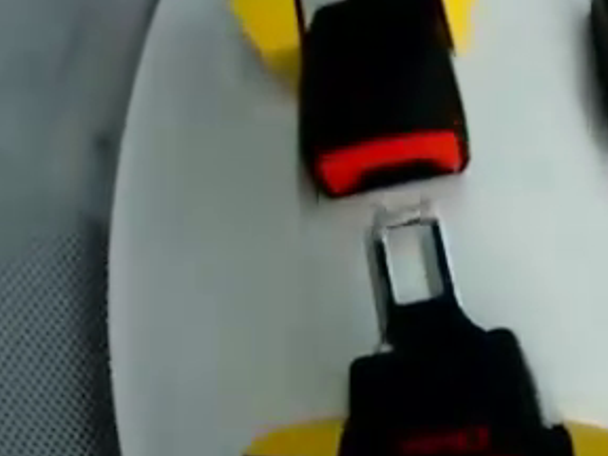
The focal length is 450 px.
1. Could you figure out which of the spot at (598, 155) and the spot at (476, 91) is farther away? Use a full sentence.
Of the spot at (598, 155) and the spot at (476, 91), the more distant from the viewpoint is the spot at (476, 91).
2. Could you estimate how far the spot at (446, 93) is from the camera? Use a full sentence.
The distance between the lens and the spot at (446, 93) is 12.4 centimetres.
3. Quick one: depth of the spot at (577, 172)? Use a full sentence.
The spot at (577, 172) has a depth from the camera of 12.9 centimetres.
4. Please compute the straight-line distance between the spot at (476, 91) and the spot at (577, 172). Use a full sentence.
In the real scene, the spot at (476, 91) and the spot at (577, 172) are separated by 4.8 centimetres, point to point.
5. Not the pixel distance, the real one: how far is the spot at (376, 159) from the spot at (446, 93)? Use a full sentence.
The actual distance between the spot at (376, 159) and the spot at (446, 93) is close to 2.9 centimetres.
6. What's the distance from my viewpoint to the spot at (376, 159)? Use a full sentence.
The spot at (376, 159) has a depth from the camera of 13.0 centimetres.
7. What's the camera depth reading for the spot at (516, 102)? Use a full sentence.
The image puts the spot at (516, 102) at a depth of 14.4 centimetres.
